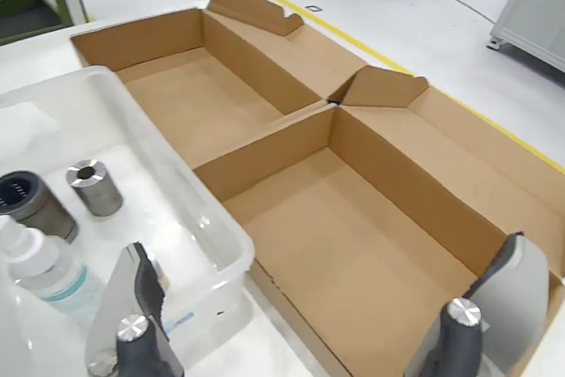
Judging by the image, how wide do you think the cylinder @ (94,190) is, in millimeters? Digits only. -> 37
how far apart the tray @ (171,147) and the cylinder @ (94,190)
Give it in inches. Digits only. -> 4.1
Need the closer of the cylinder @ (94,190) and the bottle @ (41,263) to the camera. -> bottle
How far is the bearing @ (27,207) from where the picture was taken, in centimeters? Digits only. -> 25.2
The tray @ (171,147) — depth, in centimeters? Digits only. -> 26.6
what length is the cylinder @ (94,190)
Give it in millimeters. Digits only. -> 62
